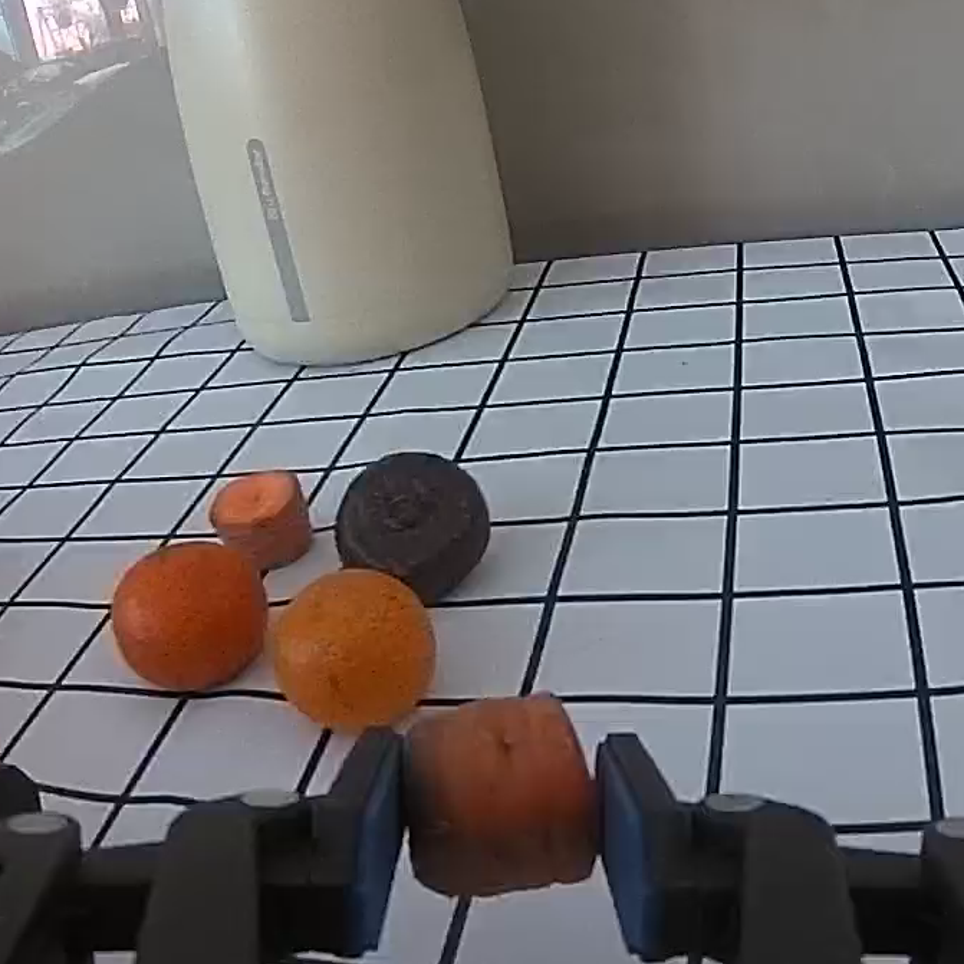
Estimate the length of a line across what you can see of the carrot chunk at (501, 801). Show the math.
Real span ≈ 2.4 cm
Edge pixels: (489, 700), (512, 893)
Span in the image = sqrt((512 - 489)^2 + (893 - 700)^2) = 194 px
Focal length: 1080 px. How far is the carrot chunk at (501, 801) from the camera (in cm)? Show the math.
Depth = focal length * real span / span in the image = 1080 * 2.4 / 194 = 13.4 cm
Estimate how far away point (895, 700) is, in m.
0.226
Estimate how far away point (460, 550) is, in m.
0.287
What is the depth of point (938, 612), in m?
0.248
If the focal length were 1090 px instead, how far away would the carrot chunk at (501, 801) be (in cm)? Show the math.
Depth = focal length * real span / span in the image = 1090 * 2.4 / 194 = 13.5 cm
